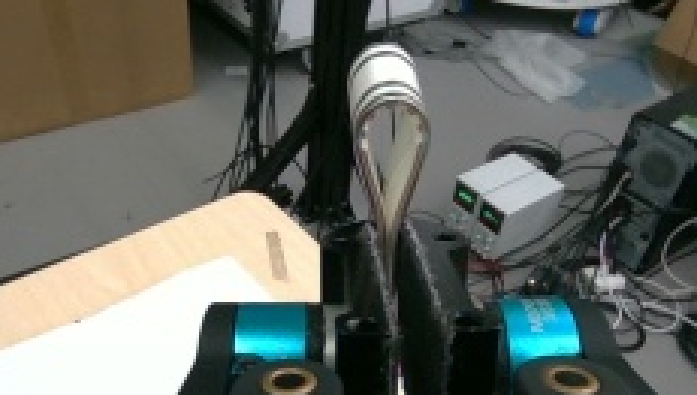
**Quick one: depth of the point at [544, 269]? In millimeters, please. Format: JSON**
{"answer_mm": 1455}

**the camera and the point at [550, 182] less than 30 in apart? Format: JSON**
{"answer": false}

